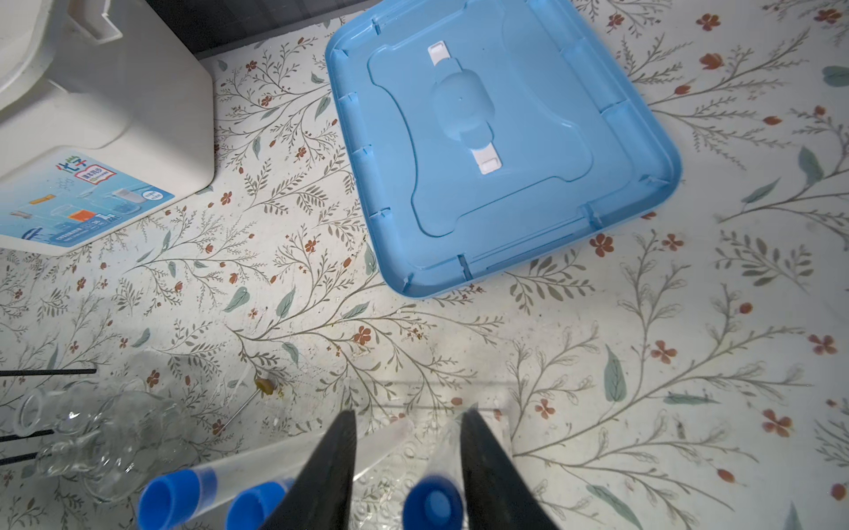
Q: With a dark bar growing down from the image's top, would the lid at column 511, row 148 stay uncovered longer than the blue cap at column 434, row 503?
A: no
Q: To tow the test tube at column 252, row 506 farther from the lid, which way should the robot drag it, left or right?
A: left
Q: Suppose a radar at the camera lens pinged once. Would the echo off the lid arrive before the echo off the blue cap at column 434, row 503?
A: no
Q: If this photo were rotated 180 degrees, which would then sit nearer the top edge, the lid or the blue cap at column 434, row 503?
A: the blue cap
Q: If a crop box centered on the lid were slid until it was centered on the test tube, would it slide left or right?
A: left
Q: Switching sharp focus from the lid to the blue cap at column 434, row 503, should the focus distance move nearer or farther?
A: nearer
